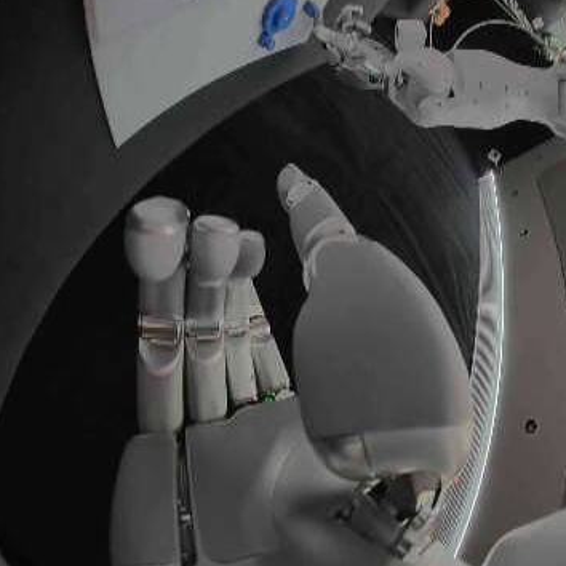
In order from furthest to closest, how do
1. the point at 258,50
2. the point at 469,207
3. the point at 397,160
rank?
the point at 469,207
the point at 397,160
the point at 258,50

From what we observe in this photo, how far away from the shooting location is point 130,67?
12.2 centimetres

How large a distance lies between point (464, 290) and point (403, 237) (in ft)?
2.154

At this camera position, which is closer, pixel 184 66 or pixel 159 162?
pixel 184 66

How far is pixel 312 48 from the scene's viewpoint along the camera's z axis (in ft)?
1.241

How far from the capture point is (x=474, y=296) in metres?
1.119

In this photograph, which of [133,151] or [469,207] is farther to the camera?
[469,207]

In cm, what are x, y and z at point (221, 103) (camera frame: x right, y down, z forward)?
(-10.4, -23.5, 29.9)

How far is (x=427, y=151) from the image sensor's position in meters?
1.235

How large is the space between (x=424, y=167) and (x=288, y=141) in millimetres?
1022

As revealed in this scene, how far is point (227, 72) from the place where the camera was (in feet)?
0.785

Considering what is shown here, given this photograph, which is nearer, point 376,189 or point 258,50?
point 258,50

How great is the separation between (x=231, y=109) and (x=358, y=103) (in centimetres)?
97.1

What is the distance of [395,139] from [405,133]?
0.621 ft

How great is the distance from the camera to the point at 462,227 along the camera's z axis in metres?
1.248

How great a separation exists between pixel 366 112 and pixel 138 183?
117.3 centimetres

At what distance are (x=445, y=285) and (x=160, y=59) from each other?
4.211 feet

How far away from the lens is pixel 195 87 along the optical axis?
0.703ft

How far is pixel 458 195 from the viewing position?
4.395 feet

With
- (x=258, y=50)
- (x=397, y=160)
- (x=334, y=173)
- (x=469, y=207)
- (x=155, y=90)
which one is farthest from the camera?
(x=469, y=207)

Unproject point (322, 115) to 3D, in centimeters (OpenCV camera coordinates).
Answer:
(16.5, -58.3, 81.8)

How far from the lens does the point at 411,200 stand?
969 mm

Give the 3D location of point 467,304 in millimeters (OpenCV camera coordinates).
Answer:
(1155, 121, 1047)
